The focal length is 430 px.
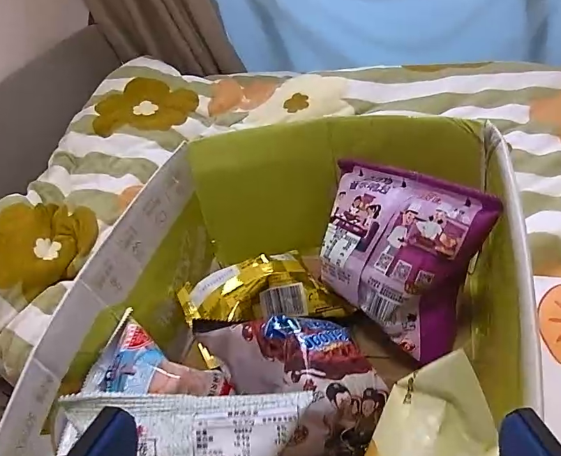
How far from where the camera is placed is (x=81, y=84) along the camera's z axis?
4.140ft

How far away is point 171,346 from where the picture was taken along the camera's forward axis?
1.069 ft

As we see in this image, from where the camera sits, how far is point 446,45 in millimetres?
1271

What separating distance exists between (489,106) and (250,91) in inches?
26.62

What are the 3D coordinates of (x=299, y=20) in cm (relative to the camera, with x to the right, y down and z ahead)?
(5.3, -73.3, 138.6)

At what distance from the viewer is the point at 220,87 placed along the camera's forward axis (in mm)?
1248

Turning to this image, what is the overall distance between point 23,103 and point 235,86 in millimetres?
655

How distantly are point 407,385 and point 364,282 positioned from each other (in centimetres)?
10.5

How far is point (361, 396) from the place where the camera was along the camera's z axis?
198 mm

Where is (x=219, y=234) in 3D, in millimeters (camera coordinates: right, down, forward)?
(-55, 6, 384)

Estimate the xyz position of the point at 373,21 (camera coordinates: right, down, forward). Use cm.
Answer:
(29.4, -70.4, 130.6)

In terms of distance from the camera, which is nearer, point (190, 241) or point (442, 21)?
point (190, 241)

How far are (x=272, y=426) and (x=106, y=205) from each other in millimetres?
819

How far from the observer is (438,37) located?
4.143 ft

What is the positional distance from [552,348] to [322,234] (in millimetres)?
210

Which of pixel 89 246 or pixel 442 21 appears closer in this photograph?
pixel 89 246

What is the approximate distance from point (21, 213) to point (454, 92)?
1.023m

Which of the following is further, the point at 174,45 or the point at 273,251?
the point at 174,45

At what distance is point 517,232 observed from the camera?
0.185 meters

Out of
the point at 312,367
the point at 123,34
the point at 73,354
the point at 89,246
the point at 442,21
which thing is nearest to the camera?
the point at 312,367

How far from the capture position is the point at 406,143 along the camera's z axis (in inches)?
12.12

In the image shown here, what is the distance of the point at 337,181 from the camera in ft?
1.125

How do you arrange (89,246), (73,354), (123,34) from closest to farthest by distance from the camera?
(73,354) < (89,246) < (123,34)
